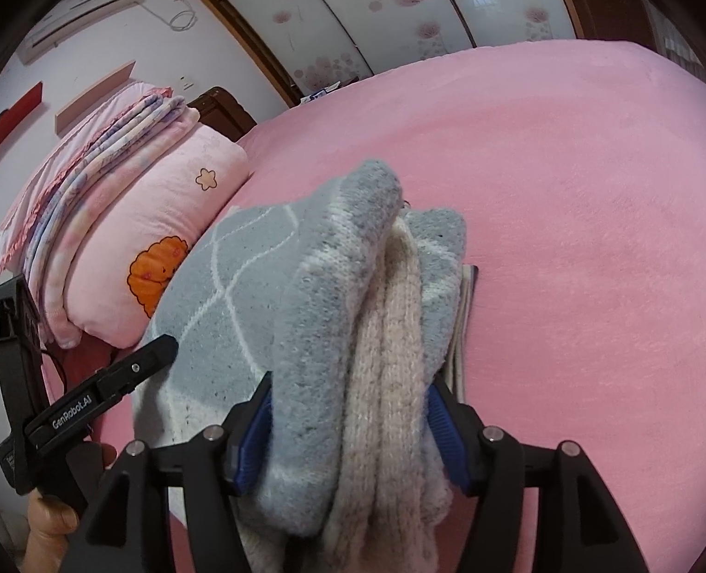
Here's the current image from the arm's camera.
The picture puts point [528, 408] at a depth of 122 mm.
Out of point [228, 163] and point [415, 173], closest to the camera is point [415, 173].
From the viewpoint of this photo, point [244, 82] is 1438 mm away.
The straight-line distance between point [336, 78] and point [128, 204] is 1770 mm.
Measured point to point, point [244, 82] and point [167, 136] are 1410 mm apart.
